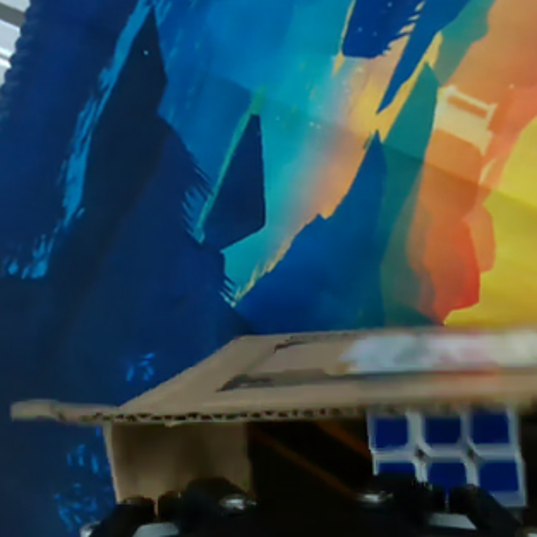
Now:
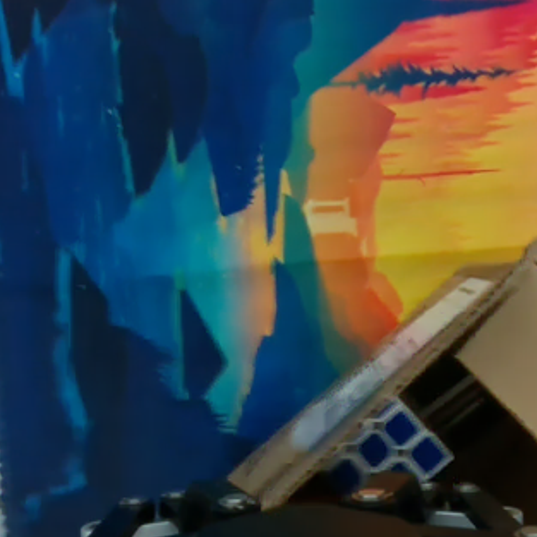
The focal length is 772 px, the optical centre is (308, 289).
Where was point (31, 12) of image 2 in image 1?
out of view
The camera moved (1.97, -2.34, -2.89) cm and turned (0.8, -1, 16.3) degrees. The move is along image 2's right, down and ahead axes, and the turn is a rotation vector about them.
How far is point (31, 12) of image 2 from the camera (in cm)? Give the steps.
In image 1: out of view, so can't triangulate
Estimated depth: about 46.1 cm
